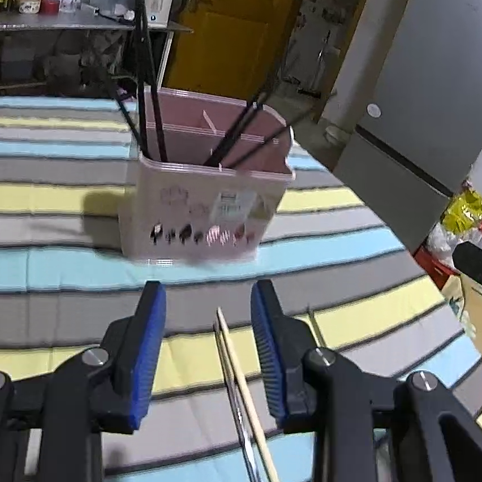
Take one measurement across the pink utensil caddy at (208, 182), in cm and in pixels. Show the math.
Actual size ≈ 17.1 cm
Edge pixels: (192, 261), (226, 98)
Apparent size = √((226 − 192)² + (261 − 98)²) = 167 px
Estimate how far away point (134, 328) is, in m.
0.092
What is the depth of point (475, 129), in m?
0.918
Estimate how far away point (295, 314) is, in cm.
32.3
